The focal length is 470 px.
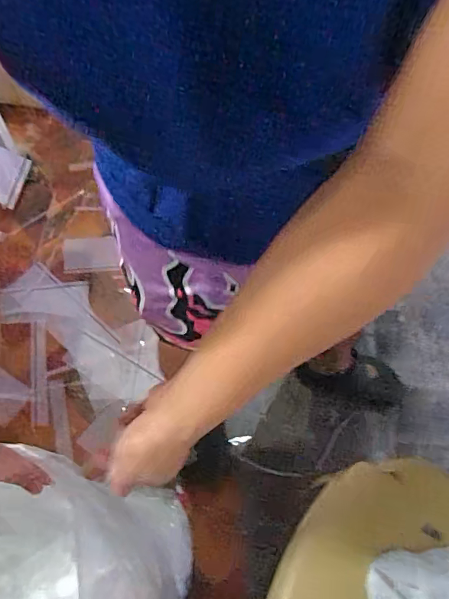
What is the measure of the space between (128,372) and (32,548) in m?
0.601

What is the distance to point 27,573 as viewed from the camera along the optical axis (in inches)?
23.78

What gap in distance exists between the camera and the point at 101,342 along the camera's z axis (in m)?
1.250

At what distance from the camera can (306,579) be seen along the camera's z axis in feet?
1.932

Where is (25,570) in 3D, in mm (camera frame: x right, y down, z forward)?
(-281, 380, 607)

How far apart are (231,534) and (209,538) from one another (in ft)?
0.182

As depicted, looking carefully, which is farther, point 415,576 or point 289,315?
point 415,576

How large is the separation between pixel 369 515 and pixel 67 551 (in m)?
0.443

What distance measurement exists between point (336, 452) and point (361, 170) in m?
0.966

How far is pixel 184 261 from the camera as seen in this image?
1.767ft

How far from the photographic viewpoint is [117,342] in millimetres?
1251

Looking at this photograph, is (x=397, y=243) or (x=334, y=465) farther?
(x=334, y=465)

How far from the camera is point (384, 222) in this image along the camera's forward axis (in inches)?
10.71

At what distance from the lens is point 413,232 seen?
0.870 feet

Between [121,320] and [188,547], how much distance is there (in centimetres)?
60.8

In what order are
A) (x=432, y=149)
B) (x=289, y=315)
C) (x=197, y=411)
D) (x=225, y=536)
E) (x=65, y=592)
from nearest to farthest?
1. (x=432, y=149)
2. (x=289, y=315)
3. (x=197, y=411)
4. (x=65, y=592)
5. (x=225, y=536)

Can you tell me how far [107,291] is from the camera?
1318 millimetres

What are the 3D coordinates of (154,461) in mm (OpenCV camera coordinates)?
(-55, 128, 353)

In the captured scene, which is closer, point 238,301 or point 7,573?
point 238,301

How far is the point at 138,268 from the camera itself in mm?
570

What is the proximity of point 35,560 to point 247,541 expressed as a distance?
0.585 m

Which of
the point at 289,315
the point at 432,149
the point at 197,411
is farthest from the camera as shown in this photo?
the point at 197,411

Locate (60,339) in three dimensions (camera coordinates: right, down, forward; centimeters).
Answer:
(-42.6, 11.5, 124.5)
